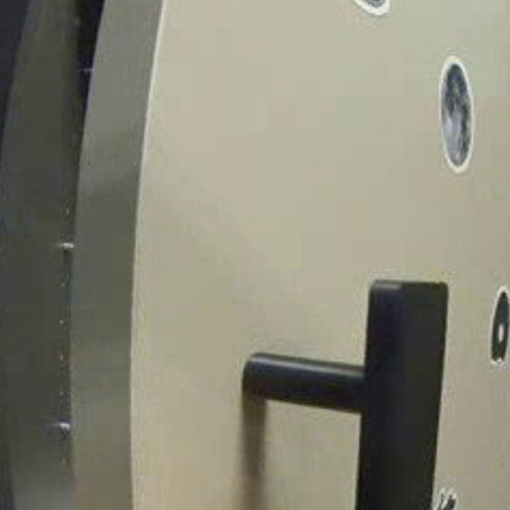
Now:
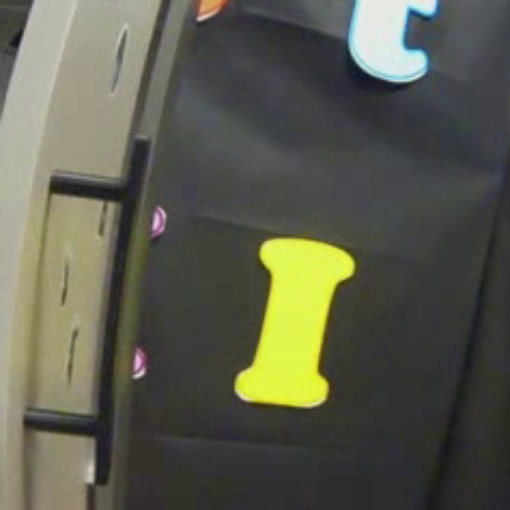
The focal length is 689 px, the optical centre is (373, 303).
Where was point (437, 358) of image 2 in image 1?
out of view
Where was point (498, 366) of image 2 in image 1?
out of view
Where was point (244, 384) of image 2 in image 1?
out of view
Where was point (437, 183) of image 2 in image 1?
out of view
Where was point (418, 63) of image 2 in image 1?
out of view
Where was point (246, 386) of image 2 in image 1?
out of view
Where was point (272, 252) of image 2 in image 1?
out of view
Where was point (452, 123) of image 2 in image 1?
out of view
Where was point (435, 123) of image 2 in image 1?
out of view
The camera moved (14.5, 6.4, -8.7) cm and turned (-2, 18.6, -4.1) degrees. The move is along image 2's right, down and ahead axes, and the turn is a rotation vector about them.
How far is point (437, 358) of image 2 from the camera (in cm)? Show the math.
Match in image 1: out of view, so can't triangulate
Estimated depth ≈ 111.3 cm
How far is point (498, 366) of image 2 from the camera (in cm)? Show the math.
Match in image 1: out of view, so can't triangulate
Estimated depth ≈ 108.5 cm
